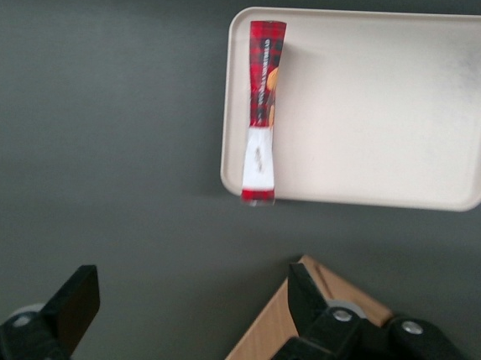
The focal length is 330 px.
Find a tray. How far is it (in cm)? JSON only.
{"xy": [377, 127], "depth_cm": 46.6}
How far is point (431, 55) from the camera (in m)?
0.446
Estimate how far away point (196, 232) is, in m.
0.514
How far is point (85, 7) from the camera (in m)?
0.474
